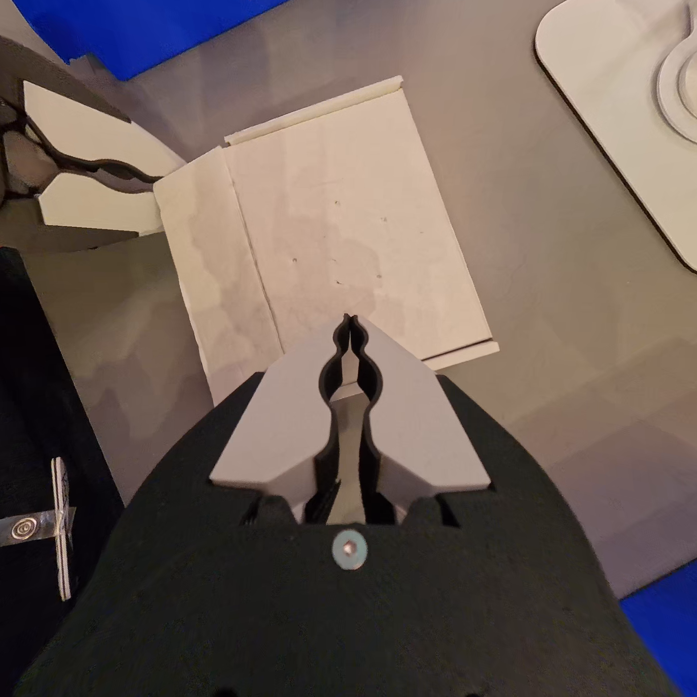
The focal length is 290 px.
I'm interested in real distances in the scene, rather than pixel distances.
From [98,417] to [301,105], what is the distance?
27.1 centimetres

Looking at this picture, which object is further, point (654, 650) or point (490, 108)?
point (490, 108)

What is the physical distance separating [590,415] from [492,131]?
207mm

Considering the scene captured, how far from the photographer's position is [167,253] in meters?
0.215

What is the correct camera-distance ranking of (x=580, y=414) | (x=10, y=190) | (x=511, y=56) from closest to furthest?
(x=10, y=190) → (x=580, y=414) → (x=511, y=56)

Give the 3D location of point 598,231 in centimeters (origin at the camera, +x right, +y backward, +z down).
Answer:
(17.2, -20.0, -8.0)

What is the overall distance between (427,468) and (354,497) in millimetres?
147

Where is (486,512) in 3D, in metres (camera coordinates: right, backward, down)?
(0.028, -0.059, 0.033)

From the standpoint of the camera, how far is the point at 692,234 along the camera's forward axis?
0.193m

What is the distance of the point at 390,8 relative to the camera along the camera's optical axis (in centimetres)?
22.0

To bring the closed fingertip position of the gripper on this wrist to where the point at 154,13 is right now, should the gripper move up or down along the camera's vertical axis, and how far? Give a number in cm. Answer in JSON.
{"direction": "up", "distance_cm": 20.8}

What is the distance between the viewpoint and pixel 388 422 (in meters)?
0.078

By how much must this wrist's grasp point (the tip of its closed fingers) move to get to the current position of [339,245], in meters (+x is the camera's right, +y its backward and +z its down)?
(-0.006, -0.001, -0.039)

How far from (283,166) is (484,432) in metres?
0.162

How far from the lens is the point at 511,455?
71mm

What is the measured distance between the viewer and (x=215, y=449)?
0.232 feet

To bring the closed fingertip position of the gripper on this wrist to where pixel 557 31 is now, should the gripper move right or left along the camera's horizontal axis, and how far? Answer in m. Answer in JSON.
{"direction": "right", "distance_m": 0.149}

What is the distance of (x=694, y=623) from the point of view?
0.151 m

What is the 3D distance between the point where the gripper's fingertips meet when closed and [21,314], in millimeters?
254

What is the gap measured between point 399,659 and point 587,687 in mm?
24

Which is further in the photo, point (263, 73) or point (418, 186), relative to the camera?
point (263, 73)

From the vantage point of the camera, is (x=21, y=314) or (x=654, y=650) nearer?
(x=654, y=650)

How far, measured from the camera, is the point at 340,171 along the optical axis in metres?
0.155

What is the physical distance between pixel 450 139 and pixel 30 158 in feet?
0.826

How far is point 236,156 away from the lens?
6.33 inches

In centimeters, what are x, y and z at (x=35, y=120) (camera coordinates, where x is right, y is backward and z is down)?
(-14.9, -13.9, -10.9)

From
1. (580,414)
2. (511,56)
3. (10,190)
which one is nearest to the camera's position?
(10,190)
